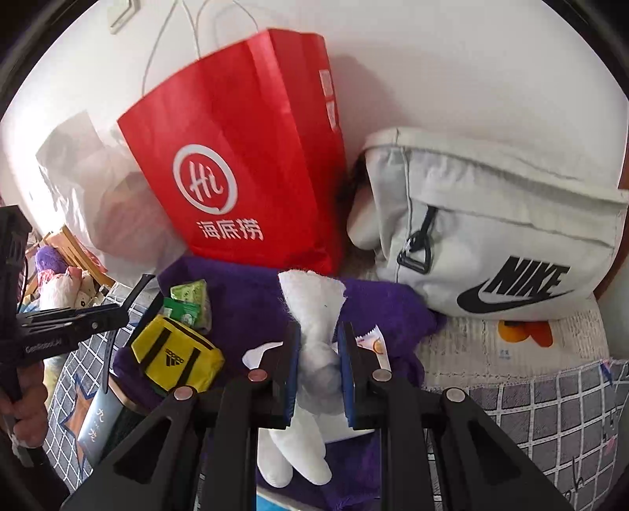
> What is the distance between the point at (298, 267) and the point at (194, 224), measured point to point (inches)?
Straight line: 5.8 inches.
> Please determine how far apart the point at (343, 261) and the point at (285, 347) are. Measure in inches.
Approximately 8.5 inches.
> Find the depth of the point at (168, 332). Measure in inches.
8.9 inches or so.
> distance camera the point at (149, 227)
Measure in inches.
It's about 11.8 inches away.
> Estimate the true distance between the point at (404, 315) and the point at (168, 332). Measure in inches.
Roughly 9.8 inches in a straight line.
> Give me the range from the camera to the point at (298, 267). Measure in inches.
I'd say 10.8 inches.
> Which of the point at (343, 261) or the point at (285, 347) is the shorter distance from the camera?
That's the point at (285, 347).
